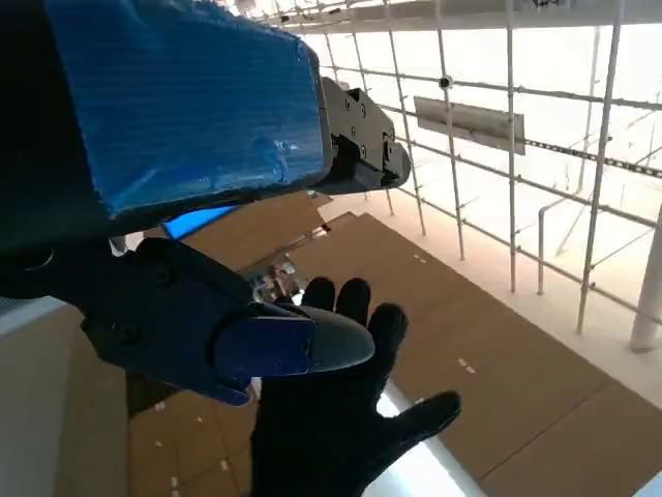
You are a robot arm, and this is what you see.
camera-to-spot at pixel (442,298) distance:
2.68 m
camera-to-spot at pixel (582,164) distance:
2.42 m
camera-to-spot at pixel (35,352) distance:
1.81 m
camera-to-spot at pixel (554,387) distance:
2.01 m
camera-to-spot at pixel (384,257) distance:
3.15 m
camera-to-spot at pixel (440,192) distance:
3.71 m
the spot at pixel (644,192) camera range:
2.27 m
